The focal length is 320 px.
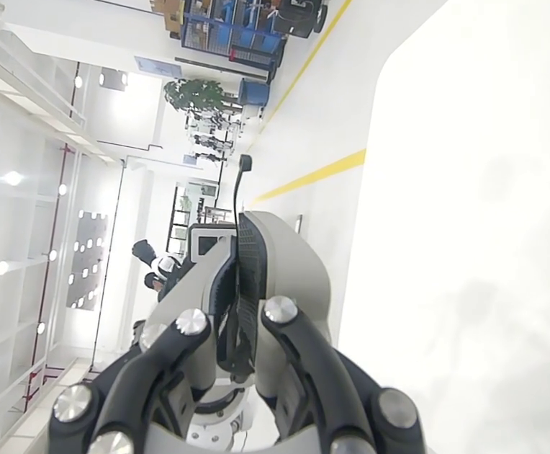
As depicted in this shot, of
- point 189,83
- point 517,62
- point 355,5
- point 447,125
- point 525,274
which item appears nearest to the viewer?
point 525,274

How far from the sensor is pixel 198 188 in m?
7.300

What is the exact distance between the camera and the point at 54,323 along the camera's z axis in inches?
273.83

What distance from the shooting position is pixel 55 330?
698.6 cm

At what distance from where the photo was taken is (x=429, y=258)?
44.7 centimetres

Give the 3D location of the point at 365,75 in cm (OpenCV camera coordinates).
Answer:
(59.8, -104.2, 232.6)

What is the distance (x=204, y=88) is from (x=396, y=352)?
19.045ft

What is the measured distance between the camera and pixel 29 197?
604.8cm

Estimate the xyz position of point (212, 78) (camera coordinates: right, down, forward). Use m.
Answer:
(-1.104, -2.519, 5.410)

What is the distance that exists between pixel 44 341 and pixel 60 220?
9.344 ft

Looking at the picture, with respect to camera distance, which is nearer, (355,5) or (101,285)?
(355,5)

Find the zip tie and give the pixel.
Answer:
(244, 166)

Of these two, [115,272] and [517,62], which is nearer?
[517,62]

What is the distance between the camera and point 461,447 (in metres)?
0.353

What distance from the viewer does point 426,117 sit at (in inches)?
19.91

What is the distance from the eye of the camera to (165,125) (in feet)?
23.831

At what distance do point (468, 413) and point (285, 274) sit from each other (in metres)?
0.364

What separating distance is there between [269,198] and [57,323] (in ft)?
20.923
